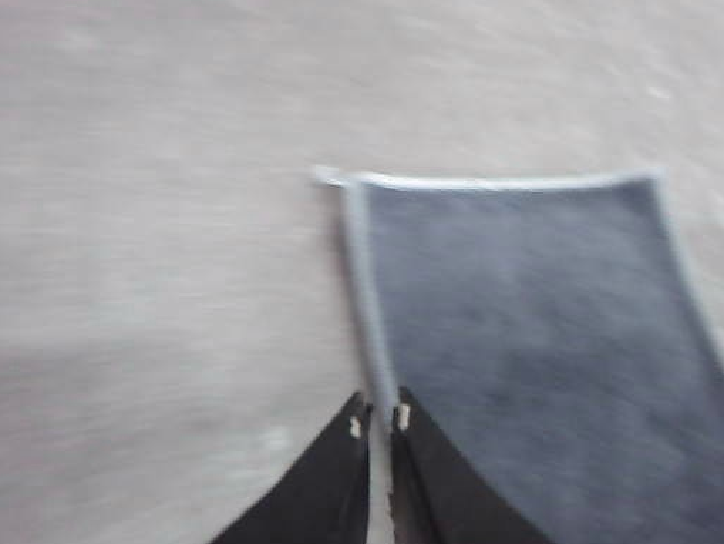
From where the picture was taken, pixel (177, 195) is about 326 millimetres away.
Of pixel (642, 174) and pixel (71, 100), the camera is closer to pixel (71, 100).
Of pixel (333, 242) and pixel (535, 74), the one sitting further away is pixel (535, 74).
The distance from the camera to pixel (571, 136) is 461 millimetres.
